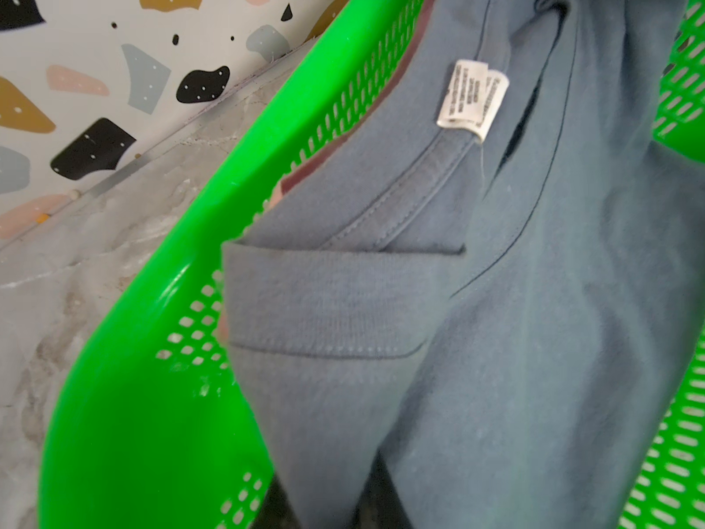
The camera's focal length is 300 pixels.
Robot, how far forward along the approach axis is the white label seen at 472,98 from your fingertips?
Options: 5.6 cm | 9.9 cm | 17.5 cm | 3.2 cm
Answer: 5.6 cm
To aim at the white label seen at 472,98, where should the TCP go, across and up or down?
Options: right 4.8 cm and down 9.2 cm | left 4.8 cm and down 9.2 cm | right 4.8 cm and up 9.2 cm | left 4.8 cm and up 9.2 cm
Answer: right 4.8 cm and up 9.2 cm
